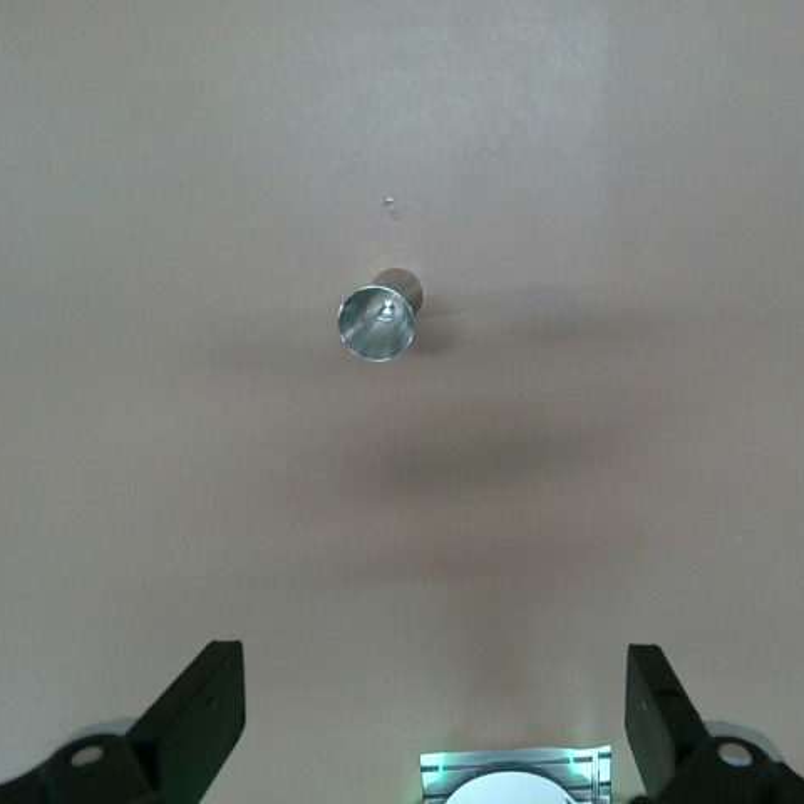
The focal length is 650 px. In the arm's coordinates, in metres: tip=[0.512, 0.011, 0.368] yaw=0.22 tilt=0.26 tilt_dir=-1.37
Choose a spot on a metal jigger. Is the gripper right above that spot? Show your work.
Metal jigger: at (376, 319)
Spot straight below the gripper: (467, 325)
Error right in the picture: about -0.055 m
Error up in the picture: about 0.030 m
Picture right, in the arm's axes = (cos(yaw), sin(yaw)) = (cos(0.22), sin(0.22)) = (0.976, 0.218)
Picture up, in the arm's axes = (-sin(yaw), cos(yaw)) = (-0.218, 0.976)
Move = error right * picture right + error up * picture up = -0.055 * (0.976, 0.218) + 0.030 * (-0.218, 0.976) = (-0.060, 0.017) m
Target = tip + move = (0.512, 0.011) + (-0.060, 0.017) = (0.452, 0.028) m
Length of the move = sqrt((-0.060)^2 + 0.017^2) = 0.062 m
Lined up (within 0.02 m)? 0.062 >= 0.02, so no
